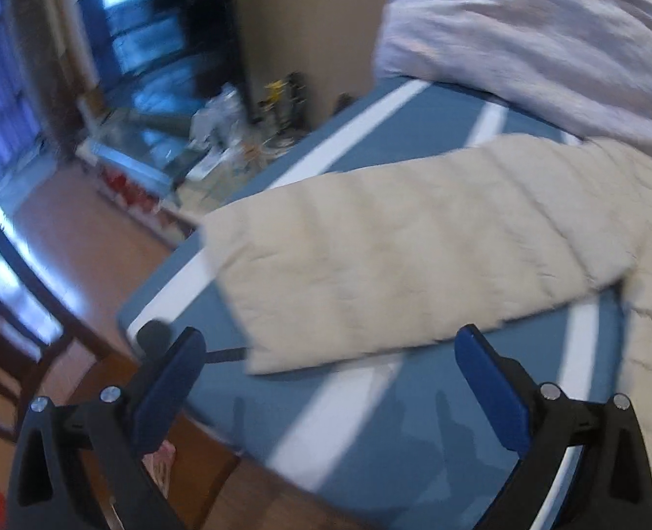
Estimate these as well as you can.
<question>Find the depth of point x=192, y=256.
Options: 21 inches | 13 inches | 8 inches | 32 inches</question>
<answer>8 inches</answer>
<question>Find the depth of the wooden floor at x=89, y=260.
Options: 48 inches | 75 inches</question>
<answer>48 inches</answer>
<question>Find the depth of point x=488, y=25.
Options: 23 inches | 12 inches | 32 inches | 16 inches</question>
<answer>12 inches</answer>
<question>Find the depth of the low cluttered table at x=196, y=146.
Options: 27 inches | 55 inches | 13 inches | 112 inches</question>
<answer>27 inches</answer>
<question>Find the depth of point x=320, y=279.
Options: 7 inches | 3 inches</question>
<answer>7 inches</answer>
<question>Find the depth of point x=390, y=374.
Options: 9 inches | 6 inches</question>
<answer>6 inches</answer>
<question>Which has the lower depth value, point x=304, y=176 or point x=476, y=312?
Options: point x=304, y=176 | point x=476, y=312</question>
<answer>point x=476, y=312</answer>
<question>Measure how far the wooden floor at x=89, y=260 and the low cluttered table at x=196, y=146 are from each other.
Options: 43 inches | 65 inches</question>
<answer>43 inches</answer>
